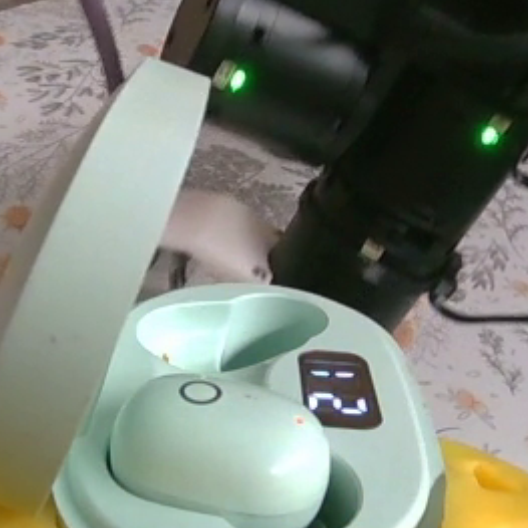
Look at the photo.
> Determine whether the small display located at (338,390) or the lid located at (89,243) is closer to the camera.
the lid
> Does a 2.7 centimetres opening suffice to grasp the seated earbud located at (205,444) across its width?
yes
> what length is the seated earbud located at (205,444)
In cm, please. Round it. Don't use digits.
two centimetres
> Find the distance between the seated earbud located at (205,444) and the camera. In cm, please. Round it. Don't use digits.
seven centimetres
